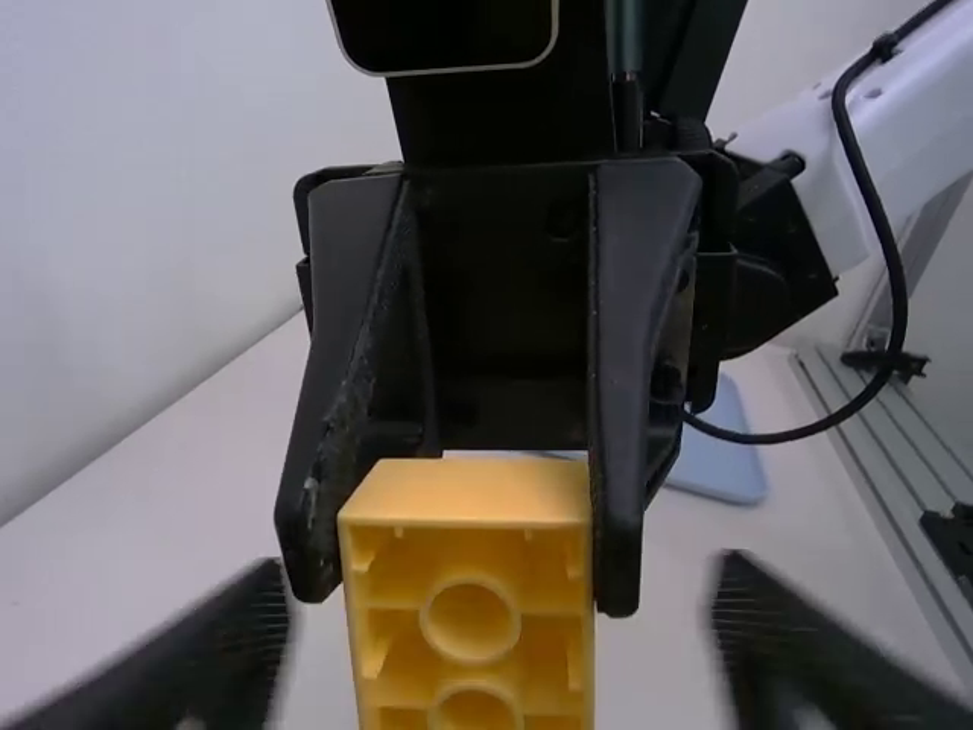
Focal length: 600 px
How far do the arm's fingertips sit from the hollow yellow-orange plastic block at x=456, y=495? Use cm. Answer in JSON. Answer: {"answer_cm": 2.6}
